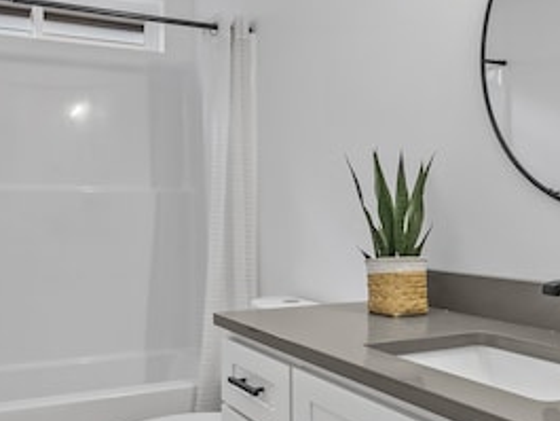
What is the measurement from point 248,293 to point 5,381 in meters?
1.32

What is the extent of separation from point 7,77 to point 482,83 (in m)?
2.41

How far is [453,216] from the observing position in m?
1.77

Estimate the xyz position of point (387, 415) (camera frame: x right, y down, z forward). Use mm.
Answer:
(174, 330, 1069)

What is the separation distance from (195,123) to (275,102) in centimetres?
102

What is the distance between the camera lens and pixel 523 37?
5.19 ft

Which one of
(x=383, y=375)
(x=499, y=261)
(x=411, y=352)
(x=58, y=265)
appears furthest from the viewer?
(x=58, y=265)

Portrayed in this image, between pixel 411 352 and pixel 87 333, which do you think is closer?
pixel 411 352

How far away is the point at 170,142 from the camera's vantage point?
11.8 feet

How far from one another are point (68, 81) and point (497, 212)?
2.44m

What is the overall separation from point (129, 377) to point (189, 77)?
1.59 metres

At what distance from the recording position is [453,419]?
0.91 m

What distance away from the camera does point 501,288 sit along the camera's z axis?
157 cm

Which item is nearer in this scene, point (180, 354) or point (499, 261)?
point (499, 261)

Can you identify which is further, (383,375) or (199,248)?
(199,248)

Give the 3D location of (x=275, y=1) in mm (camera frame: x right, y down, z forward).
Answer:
(-13, -812, 2729)

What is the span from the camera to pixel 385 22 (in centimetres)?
205

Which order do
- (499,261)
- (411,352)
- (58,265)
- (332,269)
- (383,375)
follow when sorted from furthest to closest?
(58,265) → (332,269) → (499,261) → (411,352) → (383,375)

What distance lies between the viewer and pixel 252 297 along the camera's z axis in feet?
9.18

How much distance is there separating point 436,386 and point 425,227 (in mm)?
941

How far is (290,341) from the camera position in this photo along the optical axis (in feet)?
4.46

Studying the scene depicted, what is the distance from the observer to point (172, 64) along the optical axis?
3625mm

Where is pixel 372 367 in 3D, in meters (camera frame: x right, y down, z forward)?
(0.15, 0.26, 1.10)
